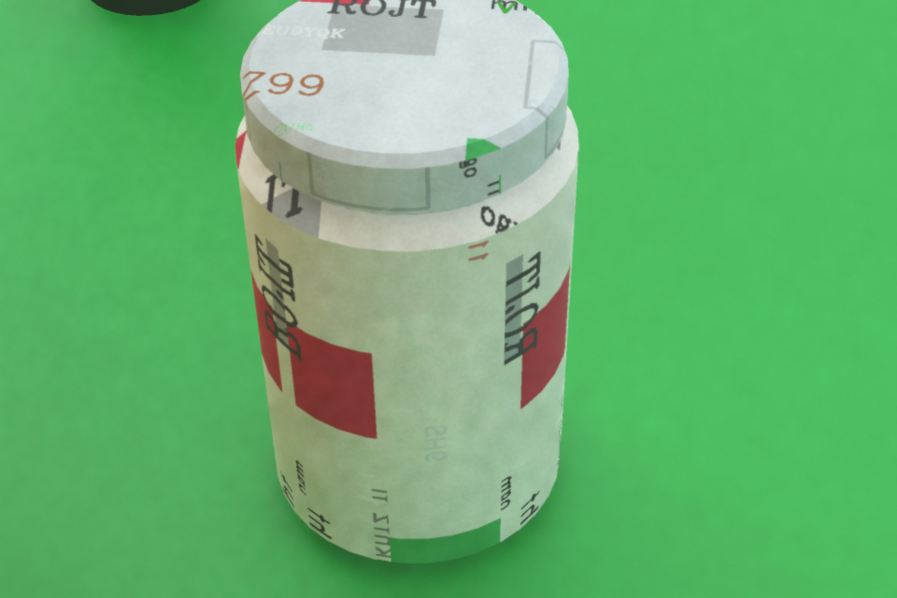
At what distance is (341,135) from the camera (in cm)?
29.2

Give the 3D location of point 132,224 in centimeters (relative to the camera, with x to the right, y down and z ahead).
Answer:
(-9.5, -2.2, 46.5)

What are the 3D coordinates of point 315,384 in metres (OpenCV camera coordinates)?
(-0.029, 0.018, 0.333)

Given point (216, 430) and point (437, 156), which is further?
point (216, 430)

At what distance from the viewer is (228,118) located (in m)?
0.503

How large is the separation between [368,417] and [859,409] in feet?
0.481

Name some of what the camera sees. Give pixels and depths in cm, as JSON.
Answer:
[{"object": "jar", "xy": [410, 265], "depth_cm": 30.0}]

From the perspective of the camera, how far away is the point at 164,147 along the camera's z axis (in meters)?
0.493

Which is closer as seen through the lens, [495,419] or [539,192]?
[539,192]

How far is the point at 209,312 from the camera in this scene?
437 millimetres

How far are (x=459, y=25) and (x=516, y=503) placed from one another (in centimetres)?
11.5

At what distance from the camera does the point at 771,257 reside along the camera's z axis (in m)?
0.452

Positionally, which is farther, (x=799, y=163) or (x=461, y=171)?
(x=799, y=163)

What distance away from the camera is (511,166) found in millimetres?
297

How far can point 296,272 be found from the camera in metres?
0.312

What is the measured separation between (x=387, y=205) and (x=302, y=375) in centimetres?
5.7

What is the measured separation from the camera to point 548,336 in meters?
0.337

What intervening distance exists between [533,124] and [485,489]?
0.096m
